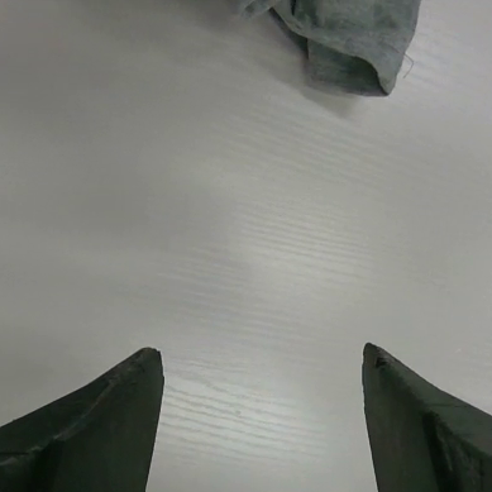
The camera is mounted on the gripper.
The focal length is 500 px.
forward reach from fingertips to the fabric at <358, 33>: 14.4 centimetres.
the fabric at <358, 33> L-R distance from jaws: Right: 4.2 centimetres.
